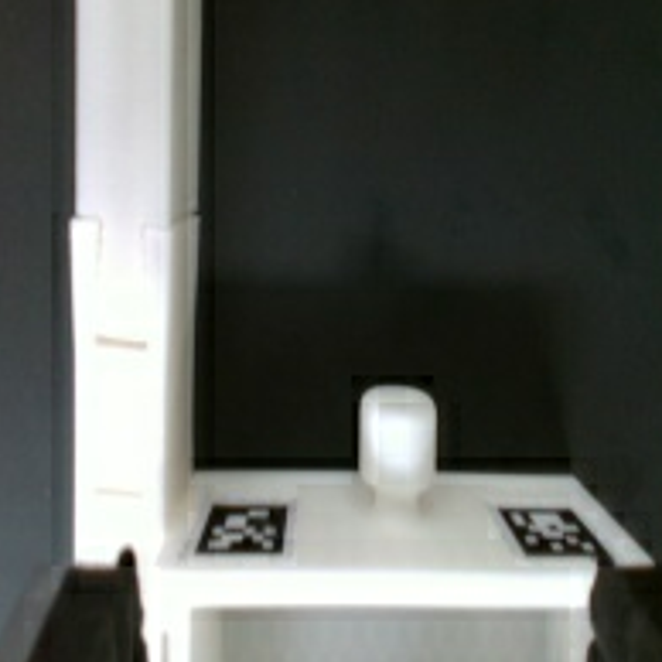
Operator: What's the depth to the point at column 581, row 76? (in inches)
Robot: about 5.9 inches
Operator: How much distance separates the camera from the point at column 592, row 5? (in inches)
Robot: about 5.8 inches
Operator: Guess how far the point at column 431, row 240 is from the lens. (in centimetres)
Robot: about 15.3 centimetres
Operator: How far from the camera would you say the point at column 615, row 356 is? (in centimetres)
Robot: about 15.8 centimetres
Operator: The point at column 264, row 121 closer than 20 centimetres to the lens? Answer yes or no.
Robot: yes
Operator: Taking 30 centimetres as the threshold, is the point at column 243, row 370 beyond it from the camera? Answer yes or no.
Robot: no
